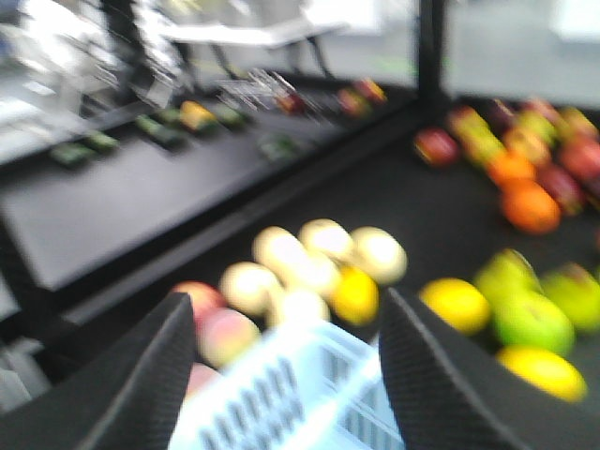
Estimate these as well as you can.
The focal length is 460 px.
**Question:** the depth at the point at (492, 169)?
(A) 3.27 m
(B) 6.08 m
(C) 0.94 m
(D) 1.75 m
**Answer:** C

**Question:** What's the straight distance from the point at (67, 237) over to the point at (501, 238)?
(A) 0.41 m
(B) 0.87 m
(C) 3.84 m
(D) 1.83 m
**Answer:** B

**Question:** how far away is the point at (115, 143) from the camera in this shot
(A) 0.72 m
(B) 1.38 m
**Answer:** B

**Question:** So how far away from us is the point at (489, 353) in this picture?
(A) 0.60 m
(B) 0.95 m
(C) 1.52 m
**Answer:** A

